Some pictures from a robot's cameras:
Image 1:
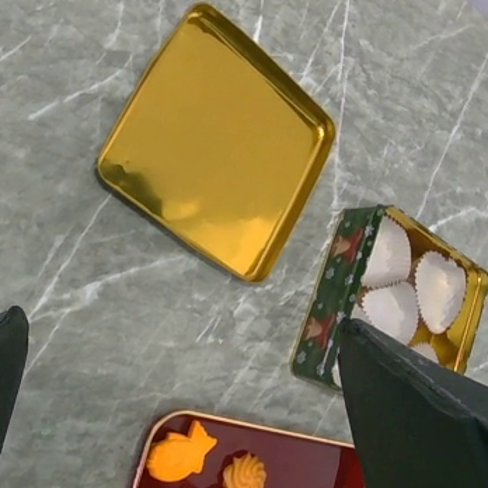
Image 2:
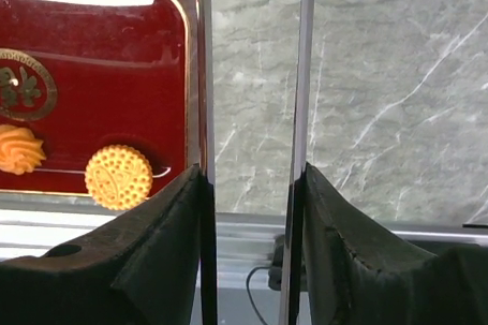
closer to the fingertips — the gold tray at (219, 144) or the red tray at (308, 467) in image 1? The gold tray.
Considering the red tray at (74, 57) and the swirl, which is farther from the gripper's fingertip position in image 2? The swirl.
